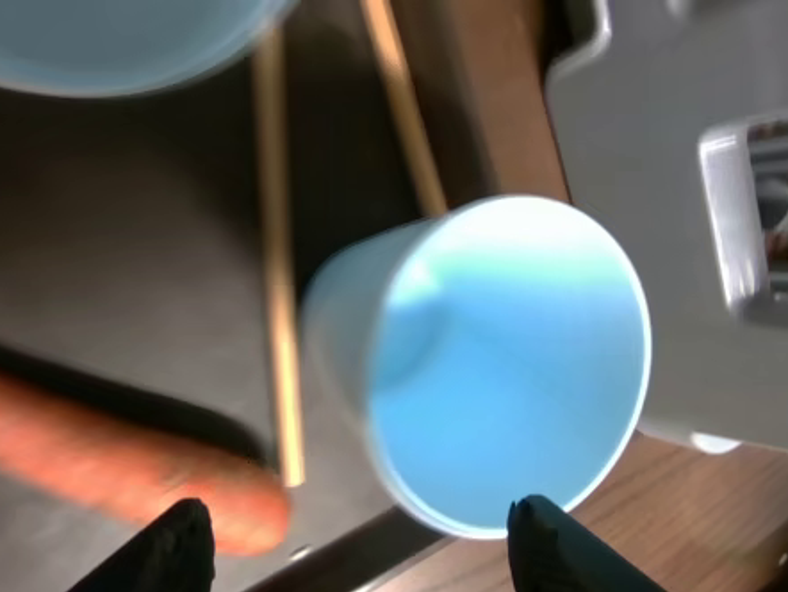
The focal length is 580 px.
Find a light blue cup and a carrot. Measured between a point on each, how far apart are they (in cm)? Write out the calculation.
Light blue cup: at (478, 330), depth ≈ 18.5 cm
Carrot: at (122, 469), depth ≈ 15.7 cm
Difference across the image ≈ 10.9 cm
Depth difference = 18.5 − 15.7 = 2.8 cm
Total distance = √(difference across the image² + depth difference²) = √(10.9² + 2.8²) = 11.3 cm
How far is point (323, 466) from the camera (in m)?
0.206
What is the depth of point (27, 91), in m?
0.158
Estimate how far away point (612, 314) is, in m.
0.142
